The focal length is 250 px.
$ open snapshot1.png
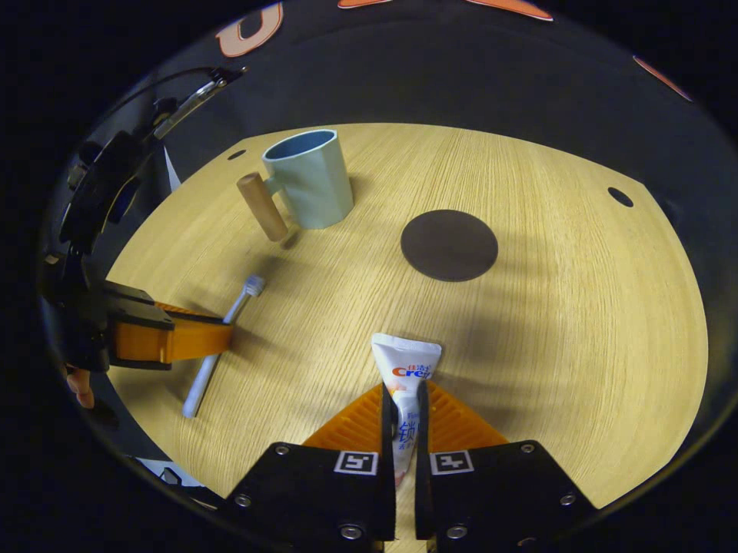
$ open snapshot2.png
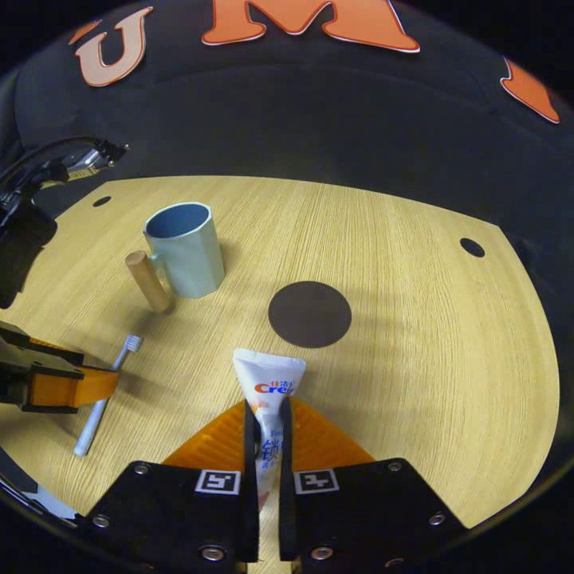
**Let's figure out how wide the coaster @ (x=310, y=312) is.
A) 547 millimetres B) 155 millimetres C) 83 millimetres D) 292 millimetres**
C

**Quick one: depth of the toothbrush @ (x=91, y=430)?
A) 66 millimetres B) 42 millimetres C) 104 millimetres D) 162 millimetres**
D

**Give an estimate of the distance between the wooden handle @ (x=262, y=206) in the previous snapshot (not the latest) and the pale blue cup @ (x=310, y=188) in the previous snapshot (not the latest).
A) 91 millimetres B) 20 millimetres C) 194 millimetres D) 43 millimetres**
D

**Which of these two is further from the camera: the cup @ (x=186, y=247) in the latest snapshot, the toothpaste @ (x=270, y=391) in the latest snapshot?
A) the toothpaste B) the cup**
B

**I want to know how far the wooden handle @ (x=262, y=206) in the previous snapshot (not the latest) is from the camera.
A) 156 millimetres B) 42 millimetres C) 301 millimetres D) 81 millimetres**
A

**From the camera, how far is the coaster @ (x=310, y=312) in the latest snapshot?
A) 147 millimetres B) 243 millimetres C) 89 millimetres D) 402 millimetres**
B

